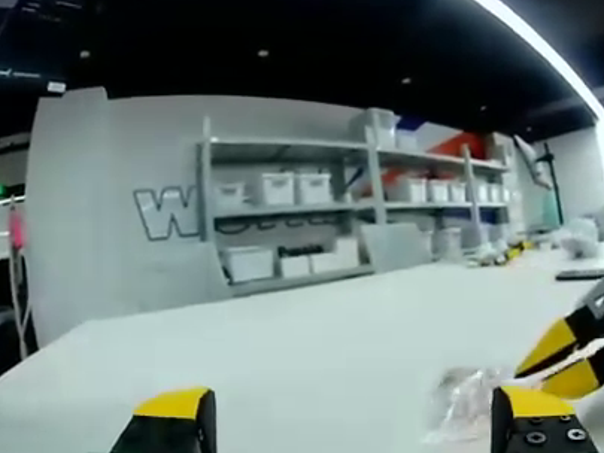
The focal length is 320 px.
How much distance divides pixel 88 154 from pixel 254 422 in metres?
3.210

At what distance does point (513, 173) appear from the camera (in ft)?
14.959

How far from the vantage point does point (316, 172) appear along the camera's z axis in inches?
136.51

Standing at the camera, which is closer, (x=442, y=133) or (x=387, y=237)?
(x=387, y=237)

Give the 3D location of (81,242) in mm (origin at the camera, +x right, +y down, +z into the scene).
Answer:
(-2064, 86, 2416)

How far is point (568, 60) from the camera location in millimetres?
2454

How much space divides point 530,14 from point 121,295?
4.696 m

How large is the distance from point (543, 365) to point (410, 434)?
0.358 feet

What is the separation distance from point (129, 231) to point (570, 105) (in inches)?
242.00

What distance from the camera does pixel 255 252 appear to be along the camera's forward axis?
2798mm

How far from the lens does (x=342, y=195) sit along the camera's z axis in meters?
3.659

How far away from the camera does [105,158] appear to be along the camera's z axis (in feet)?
8.574

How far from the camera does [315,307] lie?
31.24 inches

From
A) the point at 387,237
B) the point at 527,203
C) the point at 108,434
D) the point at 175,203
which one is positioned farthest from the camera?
the point at 527,203

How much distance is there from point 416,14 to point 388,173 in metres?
2.008

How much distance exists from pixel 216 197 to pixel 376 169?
1.519 metres

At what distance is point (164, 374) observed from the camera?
37.6cm

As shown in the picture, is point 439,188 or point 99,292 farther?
point 439,188

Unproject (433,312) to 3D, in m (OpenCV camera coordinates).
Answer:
(0.253, 0.166, 0.563)

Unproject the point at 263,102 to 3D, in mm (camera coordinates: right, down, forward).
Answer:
(-478, -1425, 3436)

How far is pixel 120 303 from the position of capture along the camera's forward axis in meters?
2.516

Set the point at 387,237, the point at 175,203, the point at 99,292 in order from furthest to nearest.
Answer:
the point at 175,203, the point at 99,292, the point at 387,237

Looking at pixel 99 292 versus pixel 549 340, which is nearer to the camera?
pixel 549 340
